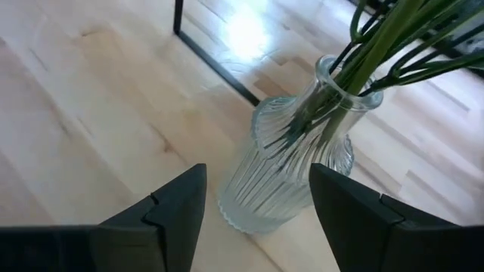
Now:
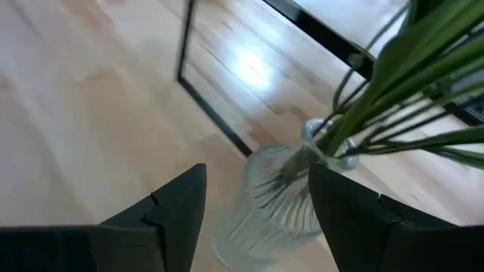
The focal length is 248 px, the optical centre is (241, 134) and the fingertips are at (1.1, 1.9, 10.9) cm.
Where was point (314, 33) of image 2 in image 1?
out of view
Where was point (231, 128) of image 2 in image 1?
[236, 79]
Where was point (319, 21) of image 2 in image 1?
out of view
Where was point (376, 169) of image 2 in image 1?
[382, 114]
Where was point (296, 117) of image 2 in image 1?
[299, 67]
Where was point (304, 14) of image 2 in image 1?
out of view
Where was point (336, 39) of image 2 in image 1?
out of view
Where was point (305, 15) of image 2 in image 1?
out of view
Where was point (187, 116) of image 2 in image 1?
[189, 69]
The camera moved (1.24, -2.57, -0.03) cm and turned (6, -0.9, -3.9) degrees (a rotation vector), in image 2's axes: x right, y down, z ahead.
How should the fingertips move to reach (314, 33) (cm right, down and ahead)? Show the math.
Match in image 1: out of view, so can't triangulate
Depth ≈ 16.1 cm
Right of the camera = (x − centre x) × depth / focal length = (314 − 241) × 16.1 / 248 = 4.7 cm
Down from the camera = (y − centre y) × depth / focal length = (33 − 134) × 16.1 / 248 = -6.6 cm
From the fingertips = (right, down, depth) − fingertips = (4.7, -6.6, 16.1) − (1.1, 1.9, 10.9) = (3.6, -8.5, 5.2) cm
Between the fingers? no
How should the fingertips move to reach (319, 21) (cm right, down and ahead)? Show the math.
Match in image 1: out of view, so can't triangulate
Depth ≈ 15.6 cm
Right of the camera = (x − centre x) × depth / focal length = (319 − 241) × 15.6 / 248 = 4.9 cm
Down from the camera = (y − centre y) × depth / focal length = (21 − 134) × 15.6 / 248 = -7.1 cm
From the fingertips = (right, down, depth) − fingertips = (4.9, -7.1, 15.6) − (1.1, 1.9, 10.9) = (3.8, -9.0, 4.7) cm
Between the fingers? no
